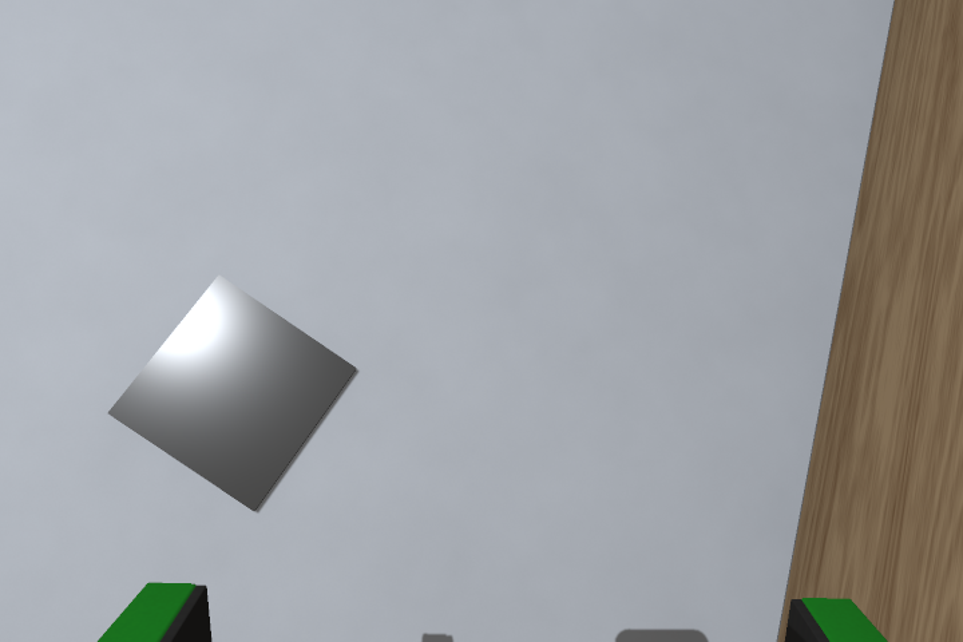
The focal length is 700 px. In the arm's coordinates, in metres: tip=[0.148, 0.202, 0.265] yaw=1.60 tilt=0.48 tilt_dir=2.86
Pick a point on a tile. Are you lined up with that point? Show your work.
Tile: at (233, 392)
Going straight down, the gripper lands at: (419, 529)
Gap right in the picture ≈ -0.091 m
Gap up in the picture ≈ 0.062 m
Picture right, in the arm's axes = (cos(yaw), sin(yaw)) = (cos(1.60), sin(1.60)) = (-0.029, 1.000)
Picture up, in the arm's axes = (-sin(yaw), cos(yaw)) = (-1.000, -0.029)
Move = gap right × picture right + gap up × picture up = -0.091 × (-0.029, 1.000) + 0.062 × (-1.000, -0.029) = (-0.059, -0.093) m
Goal = tip + move = (0.148, 0.202) + (-0.059, -0.093) = (0.089, 0.109) m
Length of the move = √((-0.059)² + (-0.093)²) = 0.110 m
Lined up (within 0.02 m)? 0.110 ≥ 0.02, so no
